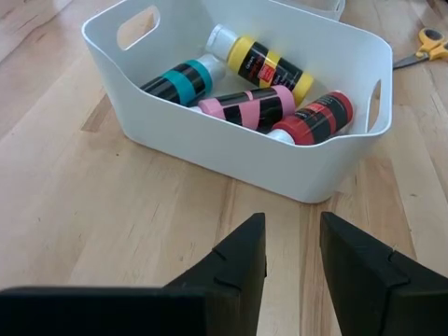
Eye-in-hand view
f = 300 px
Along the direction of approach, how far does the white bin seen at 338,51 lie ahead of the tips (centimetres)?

18.4 cm

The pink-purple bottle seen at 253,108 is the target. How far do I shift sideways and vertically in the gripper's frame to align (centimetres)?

2.1 cm to the left, 2.1 cm up

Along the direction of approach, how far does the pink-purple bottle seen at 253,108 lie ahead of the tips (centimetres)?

13.5 cm

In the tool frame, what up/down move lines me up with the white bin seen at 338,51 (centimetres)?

6.3 cm up

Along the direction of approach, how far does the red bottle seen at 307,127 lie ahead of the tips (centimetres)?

12.5 cm

